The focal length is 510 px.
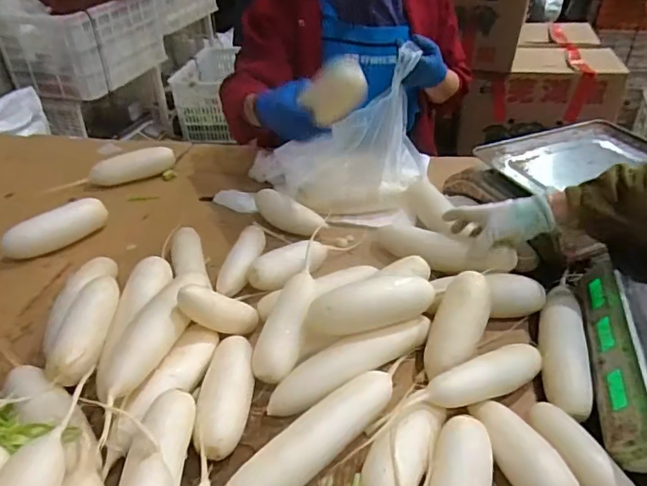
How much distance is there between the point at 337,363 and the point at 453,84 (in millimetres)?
772

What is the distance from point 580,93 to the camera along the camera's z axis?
5.540ft

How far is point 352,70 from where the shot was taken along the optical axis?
775 millimetres

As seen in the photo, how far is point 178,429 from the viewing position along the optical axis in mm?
593

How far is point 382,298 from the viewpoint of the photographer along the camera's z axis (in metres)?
0.69

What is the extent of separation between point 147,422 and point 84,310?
0.21 m

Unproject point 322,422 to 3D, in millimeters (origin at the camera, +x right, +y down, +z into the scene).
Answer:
(-1, 211, 608)

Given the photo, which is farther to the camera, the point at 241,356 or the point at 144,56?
the point at 144,56

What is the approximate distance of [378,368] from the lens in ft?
2.29

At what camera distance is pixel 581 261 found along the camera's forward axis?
0.88 metres

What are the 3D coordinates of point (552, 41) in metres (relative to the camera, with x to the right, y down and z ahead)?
(0.903, -0.795, 2.029)

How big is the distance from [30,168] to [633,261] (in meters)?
1.29

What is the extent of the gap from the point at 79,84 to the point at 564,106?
6.090 feet

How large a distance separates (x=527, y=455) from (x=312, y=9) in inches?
37.02

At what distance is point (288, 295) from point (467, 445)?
307mm

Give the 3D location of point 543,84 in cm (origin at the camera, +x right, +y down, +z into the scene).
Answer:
(73.1, -52.8, 171.3)

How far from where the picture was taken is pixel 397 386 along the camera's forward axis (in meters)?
0.69

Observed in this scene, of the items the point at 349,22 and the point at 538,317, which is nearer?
the point at 538,317

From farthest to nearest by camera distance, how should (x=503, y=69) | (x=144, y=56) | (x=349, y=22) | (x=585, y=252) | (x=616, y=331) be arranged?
(x=144, y=56), (x=503, y=69), (x=349, y=22), (x=585, y=252), (x=616, y=331)

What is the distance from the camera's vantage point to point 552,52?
1.91 m

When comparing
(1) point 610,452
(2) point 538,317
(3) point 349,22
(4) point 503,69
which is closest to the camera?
(1) point 610,452

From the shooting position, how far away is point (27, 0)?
83.77 inches

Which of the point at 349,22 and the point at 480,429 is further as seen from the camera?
the point at 349,22
